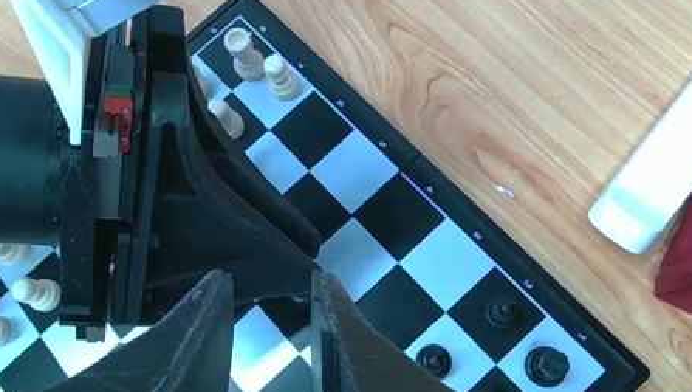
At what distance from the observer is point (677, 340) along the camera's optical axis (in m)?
0.31

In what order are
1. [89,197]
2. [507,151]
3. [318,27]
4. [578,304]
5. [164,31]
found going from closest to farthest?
[89,197]
[164,31]
[578,304]
[507,151]
[318,27]

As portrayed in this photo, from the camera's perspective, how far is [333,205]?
0.33 metres

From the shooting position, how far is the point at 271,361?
0.31 m

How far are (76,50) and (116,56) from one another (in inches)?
1.23

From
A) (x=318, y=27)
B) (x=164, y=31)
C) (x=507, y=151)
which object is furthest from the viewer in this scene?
(x=318, y=27)

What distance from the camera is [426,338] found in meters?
0.31

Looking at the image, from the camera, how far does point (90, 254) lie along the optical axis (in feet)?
0.67

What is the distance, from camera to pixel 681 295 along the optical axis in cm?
31.0

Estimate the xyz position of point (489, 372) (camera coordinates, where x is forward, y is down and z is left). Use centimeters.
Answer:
(30.1, 7.9, -6.3)

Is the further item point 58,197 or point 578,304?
point 578,304

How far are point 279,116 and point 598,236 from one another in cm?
16.8

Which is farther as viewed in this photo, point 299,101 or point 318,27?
point 318,27

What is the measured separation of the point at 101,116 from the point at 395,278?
17.3cm

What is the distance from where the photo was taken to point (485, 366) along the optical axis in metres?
0.30

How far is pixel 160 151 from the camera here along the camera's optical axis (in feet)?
0.64

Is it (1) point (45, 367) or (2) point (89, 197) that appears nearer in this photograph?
(2) point (89, 197)

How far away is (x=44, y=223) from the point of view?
20.5cm

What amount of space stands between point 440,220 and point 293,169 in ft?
0.25

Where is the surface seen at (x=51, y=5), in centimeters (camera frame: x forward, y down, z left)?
(16.0, -4.7, 7.3)

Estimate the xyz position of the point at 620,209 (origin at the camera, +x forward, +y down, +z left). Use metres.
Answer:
(0.304, 0.006, -0.121)

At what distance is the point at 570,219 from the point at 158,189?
0.690 ft

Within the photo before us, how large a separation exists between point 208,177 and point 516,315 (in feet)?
0.53
